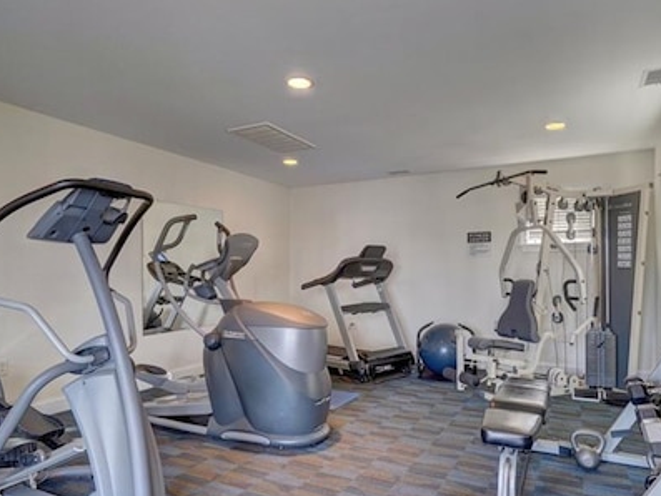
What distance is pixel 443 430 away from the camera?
10.9 feet

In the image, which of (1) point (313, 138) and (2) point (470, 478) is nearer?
(2) point (470, 478)

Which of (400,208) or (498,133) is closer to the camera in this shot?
(498,133)

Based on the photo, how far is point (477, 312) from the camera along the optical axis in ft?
17.7

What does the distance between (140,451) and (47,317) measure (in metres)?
2.40

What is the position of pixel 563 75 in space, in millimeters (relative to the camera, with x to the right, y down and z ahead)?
(1513, -1108, 2882)

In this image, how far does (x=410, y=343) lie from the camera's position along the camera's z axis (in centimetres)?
575

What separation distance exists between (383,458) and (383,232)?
368 centimetres

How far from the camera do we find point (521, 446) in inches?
74.6

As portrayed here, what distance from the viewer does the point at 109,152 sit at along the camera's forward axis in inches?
167

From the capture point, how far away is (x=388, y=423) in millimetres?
3489

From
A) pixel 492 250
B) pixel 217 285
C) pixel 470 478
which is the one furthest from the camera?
pixel 492 250

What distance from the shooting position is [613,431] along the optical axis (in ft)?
8.66

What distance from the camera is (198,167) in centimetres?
520

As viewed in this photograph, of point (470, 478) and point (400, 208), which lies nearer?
point (470, 478)

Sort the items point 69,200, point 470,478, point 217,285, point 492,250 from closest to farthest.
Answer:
1. point 69,200
2. point 470,478
3. point 217,285
4. point 492,250

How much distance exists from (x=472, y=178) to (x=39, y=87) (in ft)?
14.6

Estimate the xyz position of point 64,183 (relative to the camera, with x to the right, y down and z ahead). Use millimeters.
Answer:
(-1002, -237, 1749)

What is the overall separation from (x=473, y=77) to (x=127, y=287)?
140 inches

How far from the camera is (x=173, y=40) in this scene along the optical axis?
8.30 feet

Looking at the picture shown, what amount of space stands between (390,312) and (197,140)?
2.92m

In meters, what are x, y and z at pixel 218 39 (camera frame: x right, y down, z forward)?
(-0.59, -1.12, 2.50)

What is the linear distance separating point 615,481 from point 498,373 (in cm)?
179
